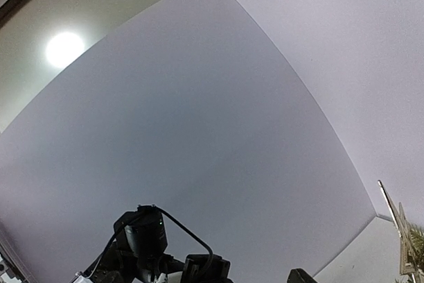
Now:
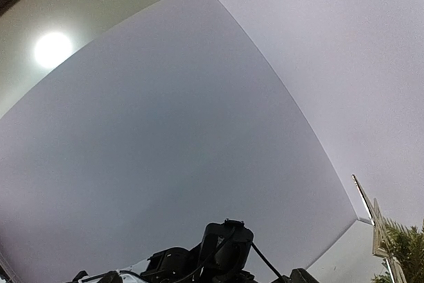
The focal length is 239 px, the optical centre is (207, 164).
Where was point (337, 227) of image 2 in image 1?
[355, 224]
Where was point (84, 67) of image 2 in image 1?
[95, 66]
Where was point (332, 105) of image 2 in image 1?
[351, 99]
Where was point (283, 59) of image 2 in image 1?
[299, 52]
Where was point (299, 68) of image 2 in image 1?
[316, 61]
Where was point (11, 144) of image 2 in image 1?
[24, 145]
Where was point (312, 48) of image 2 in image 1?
[329, 41]
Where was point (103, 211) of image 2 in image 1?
[118, 210]
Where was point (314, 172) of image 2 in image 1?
[332, 168]
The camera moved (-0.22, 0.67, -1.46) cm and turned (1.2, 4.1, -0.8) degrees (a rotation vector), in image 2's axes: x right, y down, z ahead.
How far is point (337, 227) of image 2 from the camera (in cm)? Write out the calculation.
In image 1: (355, 224)
Lens distortion: too large to triangulate
Depth by eye: about 71.3 cm
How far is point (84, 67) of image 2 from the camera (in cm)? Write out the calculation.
In image 1: (95, 66)
Lens distortion: too large to triangulate
Depth by eye: about 56.3 cm
